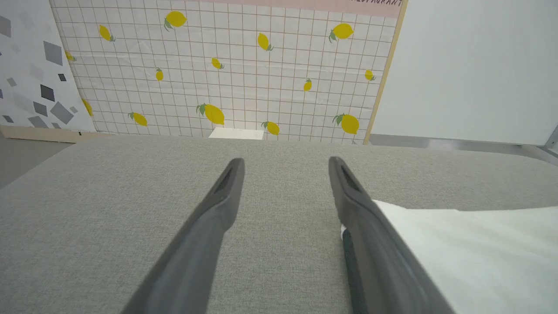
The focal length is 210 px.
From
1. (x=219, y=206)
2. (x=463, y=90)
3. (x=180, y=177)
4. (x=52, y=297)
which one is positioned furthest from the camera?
(x=463, y=90)

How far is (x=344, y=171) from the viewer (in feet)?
0.328

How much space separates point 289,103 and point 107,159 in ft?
2.096

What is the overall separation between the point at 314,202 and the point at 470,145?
4.237ft

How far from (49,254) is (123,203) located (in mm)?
82

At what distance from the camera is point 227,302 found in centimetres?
17.8

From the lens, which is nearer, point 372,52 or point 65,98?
point 372,52

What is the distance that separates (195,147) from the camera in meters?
0.390

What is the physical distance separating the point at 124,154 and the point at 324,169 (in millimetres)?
338

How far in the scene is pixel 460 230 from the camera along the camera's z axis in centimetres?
24.9

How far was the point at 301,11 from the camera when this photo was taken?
27.48 inches

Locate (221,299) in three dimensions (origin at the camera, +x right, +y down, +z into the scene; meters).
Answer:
(-0.048, 0.127, 0.180)

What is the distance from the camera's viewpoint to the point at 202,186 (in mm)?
298

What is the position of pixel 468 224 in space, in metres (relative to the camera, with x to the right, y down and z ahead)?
(0.237, 0.093, 0.258)

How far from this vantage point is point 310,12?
2.291ft

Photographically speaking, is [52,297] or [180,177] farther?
[180,177]

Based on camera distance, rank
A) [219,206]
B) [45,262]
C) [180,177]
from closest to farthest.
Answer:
[219,206], [45,262], [180,177]

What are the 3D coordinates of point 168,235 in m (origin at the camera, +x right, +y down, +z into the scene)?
(-0.118, 0.092, 0.229)

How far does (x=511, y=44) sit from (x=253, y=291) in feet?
4.460

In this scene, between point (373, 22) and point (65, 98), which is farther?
point (65, 98)

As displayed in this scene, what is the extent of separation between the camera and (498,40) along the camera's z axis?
2.825 feet

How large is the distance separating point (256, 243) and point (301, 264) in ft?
0.167

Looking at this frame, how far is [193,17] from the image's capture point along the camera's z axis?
0.715 metres
